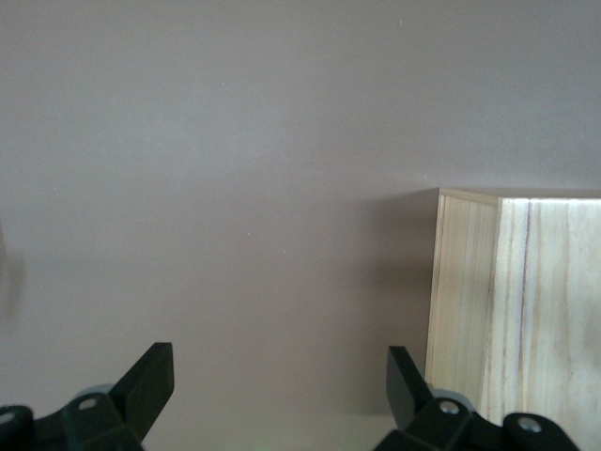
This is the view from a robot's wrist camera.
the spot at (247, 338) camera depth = 641 millimeters
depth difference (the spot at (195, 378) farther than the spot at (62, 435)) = 563 millimeters
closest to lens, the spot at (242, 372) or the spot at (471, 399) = the spot at (471, 399)
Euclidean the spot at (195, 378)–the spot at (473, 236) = 526 millimeters
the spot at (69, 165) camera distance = 611 millimeters
